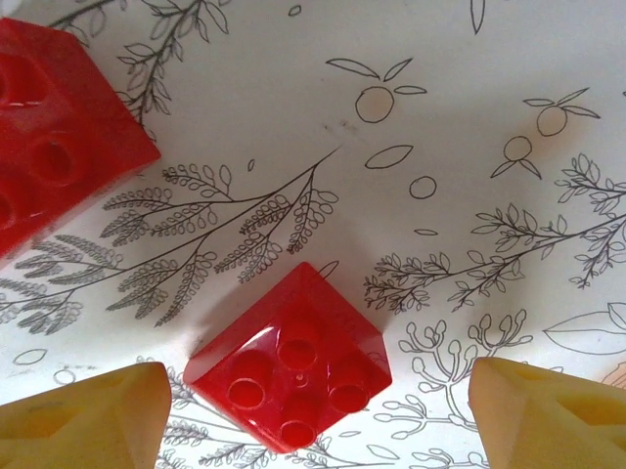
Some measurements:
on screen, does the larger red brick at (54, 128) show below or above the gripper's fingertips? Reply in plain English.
In the image, the larger red brick at (54, 128) is above the gripper's fingertips.
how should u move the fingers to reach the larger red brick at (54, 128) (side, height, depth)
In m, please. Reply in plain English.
For the jaws to reach the larger red brick at (54, 128), they need to travel 0.050 metres to the left, 0.060 metres up and 0.004 metres forward.
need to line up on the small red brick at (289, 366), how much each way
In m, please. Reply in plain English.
The horizontal and vertical correction to target the small red brick at (289, 366) is 0.007 metres to the left and 0.010 metres up.
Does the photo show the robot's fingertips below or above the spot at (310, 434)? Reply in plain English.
The robot's fingertips appear above the spot at (310, 434) in the photo.
